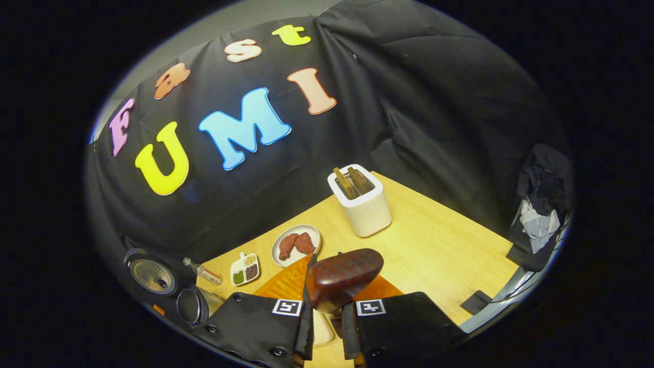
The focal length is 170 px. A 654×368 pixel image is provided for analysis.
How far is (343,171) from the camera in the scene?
0.537 meters

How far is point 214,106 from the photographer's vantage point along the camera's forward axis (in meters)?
0.541

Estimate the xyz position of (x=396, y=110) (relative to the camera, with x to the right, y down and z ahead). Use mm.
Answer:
(391, -496, 771)

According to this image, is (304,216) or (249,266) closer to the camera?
(249,266)

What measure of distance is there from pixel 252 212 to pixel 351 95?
887 millimetres

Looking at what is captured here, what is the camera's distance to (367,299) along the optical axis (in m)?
0.073

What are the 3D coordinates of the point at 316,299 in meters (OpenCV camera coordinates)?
(-0.005, 0.067, 0.068)

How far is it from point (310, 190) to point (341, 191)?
44.1 centimetres

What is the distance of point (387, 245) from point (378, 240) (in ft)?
0.117

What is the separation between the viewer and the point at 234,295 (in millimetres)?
62

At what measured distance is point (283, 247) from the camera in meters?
0.562

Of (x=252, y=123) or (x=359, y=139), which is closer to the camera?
(x=252, y=123)

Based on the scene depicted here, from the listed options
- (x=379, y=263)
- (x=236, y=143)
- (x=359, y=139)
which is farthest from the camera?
(x=359, y=139)

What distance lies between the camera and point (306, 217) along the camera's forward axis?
2.280ft

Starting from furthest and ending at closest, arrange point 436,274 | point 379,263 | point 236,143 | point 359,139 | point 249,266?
point 359,139
point 236,143
point 249,266
point 436,274
point 379,263

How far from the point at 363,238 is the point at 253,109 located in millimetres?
758

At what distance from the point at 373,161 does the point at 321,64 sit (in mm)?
739

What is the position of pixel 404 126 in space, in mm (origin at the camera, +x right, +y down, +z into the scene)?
(433, -388, 787)

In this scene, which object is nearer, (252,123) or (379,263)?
(379,263)

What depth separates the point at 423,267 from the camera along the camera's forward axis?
30.2 cm

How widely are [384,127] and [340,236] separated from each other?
0.737 meters

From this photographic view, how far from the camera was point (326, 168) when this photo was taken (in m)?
0.886

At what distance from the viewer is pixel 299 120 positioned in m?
0.740
